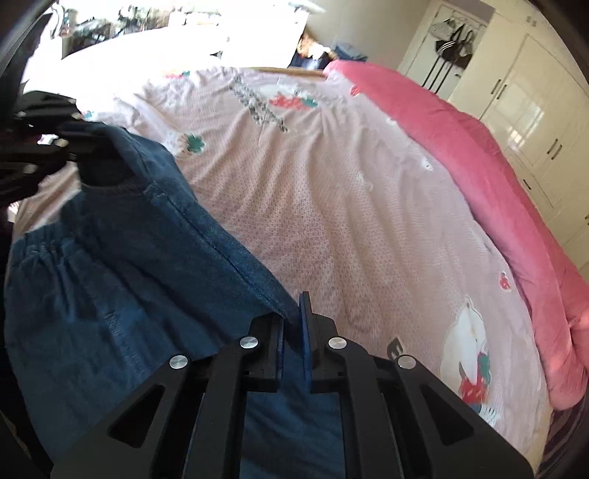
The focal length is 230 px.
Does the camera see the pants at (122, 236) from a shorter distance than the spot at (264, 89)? yes
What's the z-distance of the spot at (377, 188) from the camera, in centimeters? approximately 31 centimeters
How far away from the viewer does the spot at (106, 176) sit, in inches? approximately 4 inches
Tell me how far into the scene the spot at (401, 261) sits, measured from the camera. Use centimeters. approximately 25 centimeters
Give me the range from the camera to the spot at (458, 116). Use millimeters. approximately 731 millimeters
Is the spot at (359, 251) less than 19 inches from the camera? yes
